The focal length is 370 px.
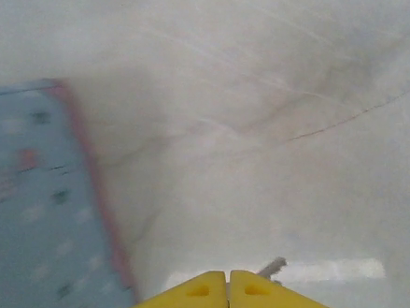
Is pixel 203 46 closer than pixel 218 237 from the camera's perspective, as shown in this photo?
Yes

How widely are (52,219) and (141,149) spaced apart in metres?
0.043

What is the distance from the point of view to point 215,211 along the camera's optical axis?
0.497 ft

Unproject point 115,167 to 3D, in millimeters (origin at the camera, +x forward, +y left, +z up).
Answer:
(160, 39, -6)

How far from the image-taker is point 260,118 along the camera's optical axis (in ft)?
0.442

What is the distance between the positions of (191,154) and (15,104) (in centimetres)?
6.5

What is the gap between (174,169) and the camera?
15.2 cm

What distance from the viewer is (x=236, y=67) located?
0.132m

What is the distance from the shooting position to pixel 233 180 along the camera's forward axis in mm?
145

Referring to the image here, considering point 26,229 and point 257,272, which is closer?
point 26,229

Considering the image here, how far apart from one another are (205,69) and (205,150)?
0.031 metres

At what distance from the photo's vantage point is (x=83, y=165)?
15.6 cm

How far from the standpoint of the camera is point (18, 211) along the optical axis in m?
0.121

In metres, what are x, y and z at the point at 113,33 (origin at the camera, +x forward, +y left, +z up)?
(0.143, 0.035, 0.047)

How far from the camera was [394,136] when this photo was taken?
12.2 centimetres

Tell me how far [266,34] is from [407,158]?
2.56 inches

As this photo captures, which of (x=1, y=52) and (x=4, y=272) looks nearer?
(x=4, y=272)
